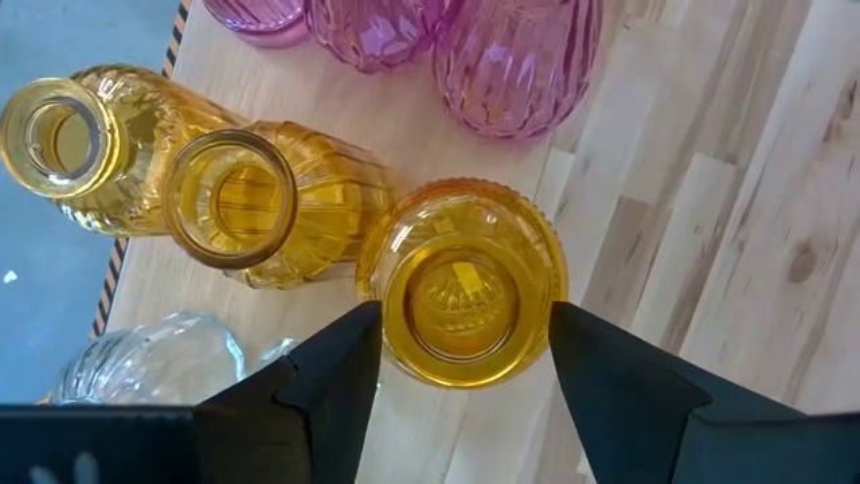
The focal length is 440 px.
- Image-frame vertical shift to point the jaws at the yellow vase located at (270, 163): up
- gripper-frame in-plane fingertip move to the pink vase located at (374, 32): left by 1 inch; up by 3 inches
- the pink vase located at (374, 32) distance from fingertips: 5 inches
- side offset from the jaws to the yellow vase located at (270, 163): left by 2 inches
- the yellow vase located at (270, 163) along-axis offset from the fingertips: 1 inch
